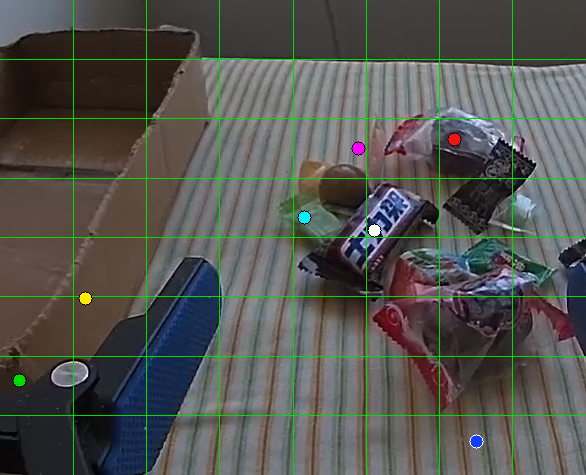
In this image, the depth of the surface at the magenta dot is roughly 13.2 inches.
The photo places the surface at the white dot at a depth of 10.1 inches.
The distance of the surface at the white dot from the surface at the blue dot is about 4.4 inches.
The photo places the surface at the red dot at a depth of 11.7 inches.
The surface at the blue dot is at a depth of 7.6 inches.
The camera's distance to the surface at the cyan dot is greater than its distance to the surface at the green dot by 4.7 inches.
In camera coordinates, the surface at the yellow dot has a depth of 7.8 inches.
